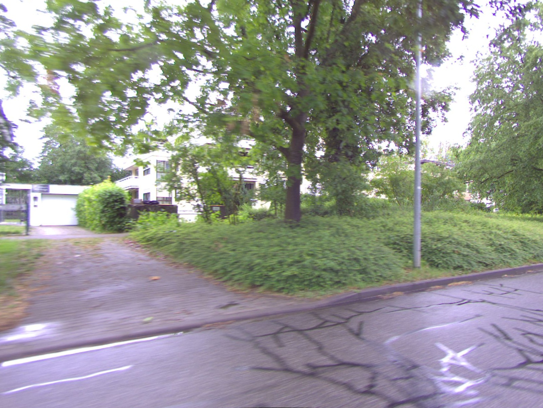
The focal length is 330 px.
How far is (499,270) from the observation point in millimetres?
8927

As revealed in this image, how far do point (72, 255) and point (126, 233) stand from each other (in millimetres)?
4522

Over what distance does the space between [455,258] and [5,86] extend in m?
9.60

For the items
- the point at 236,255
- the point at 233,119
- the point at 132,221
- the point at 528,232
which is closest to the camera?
the point at 233,119

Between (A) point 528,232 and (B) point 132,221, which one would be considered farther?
(B) point 132,221

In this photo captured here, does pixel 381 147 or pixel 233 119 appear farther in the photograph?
pixel 381 147

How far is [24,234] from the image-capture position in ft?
44.1

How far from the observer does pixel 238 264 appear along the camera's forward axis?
7.27 m

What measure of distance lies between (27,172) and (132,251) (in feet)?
147

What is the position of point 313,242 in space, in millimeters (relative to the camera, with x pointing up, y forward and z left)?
(-786, 7092, -890)

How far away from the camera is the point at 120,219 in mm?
16229

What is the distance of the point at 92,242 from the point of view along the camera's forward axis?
11.7 metres

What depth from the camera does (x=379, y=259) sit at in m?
7.31

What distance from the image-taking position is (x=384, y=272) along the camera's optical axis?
23.6ft

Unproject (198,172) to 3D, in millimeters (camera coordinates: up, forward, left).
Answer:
(1520, 16906, 3685)

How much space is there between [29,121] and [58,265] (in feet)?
22.5

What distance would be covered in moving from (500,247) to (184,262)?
30.6 feet

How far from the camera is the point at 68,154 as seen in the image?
44468mm

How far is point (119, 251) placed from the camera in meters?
10.2

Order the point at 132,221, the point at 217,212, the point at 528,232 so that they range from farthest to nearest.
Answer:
the point at 217,212 → the point at 132,221 → the point at 528,232

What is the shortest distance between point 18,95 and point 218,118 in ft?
8.66

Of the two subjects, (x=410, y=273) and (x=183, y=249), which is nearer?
(x=410, y=273)

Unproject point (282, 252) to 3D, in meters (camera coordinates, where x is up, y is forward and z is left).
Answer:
(-0.98, 7.06, -0.23)
